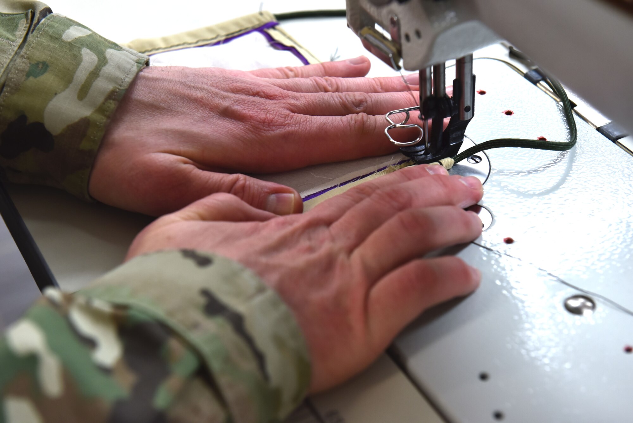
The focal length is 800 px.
Based on this photo, what's the distance between the black cord @ [311, 14] and the metal thread loop @ [403, 126]? Tell me briefly.
Answer: ~184 millimeters
depth from camera for the point at [176, 174]
Tell me briefly.
Answer: Its depth is about 382 millimeters.
How far does the camera sit from the metal thread loop? Tell me briefly.
Answer: Around 409 millimeters.
